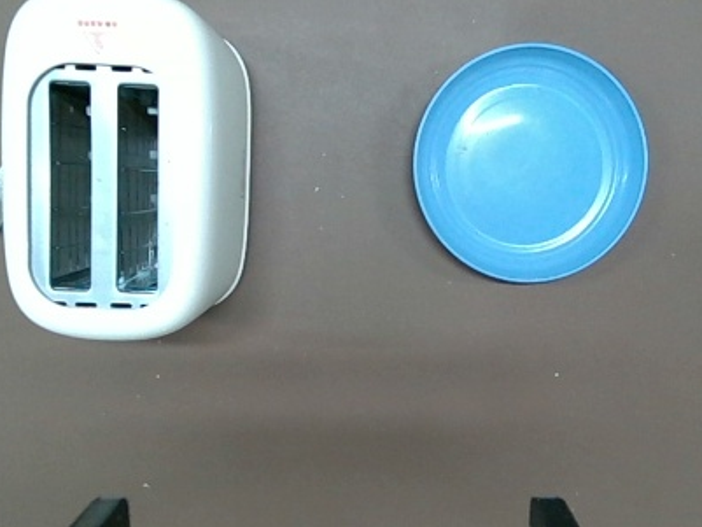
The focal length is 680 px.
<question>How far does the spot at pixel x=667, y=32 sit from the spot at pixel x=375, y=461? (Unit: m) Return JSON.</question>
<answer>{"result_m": 0.455}</answer>
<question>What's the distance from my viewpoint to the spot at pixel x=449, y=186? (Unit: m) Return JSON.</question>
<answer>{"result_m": 0.574}</answer>
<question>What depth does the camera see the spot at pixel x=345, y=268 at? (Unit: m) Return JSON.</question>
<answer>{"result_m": 0.591}</answer>
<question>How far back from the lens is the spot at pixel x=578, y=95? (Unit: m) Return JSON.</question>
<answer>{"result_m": 0.565}</answer>
